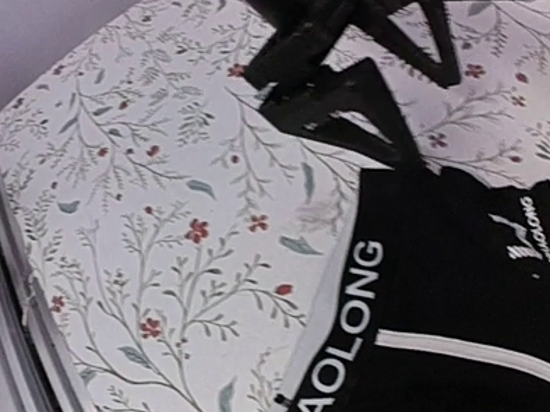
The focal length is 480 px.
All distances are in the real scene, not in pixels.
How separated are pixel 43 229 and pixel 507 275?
0.365 m

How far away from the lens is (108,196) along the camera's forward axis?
38.4cm

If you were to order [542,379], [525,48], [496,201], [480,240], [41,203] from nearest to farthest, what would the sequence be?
1. [542,379]
2. [480,240]
3. [496,201]
4. [525,48]
5. [41,203]

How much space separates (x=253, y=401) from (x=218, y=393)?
0.077 ft

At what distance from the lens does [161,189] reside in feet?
1.217

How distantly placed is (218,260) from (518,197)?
0.206 metres

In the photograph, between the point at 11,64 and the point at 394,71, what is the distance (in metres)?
0.491

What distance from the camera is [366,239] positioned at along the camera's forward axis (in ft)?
0.967

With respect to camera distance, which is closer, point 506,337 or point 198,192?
point 506,337

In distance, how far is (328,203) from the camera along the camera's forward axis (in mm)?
322

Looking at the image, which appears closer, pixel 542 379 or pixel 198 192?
pixel 542 379

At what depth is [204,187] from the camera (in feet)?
1.176

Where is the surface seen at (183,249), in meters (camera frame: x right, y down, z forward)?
(-0.065, 0.031, 0.335)

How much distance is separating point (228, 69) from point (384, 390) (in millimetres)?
308

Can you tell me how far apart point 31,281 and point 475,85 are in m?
0.394

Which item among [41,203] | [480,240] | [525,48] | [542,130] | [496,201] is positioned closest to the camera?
[480,240]

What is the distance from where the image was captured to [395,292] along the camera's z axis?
10.58 inches

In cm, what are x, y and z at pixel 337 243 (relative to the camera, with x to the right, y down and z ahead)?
(4.0, 2.4, 30.4)

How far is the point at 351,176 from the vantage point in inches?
12.93

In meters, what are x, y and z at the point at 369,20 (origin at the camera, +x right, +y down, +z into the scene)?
(0.044, -0.089, 0.214)

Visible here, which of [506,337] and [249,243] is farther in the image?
[249,243]

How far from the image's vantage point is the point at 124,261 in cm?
34.4

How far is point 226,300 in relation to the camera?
12.01 inches
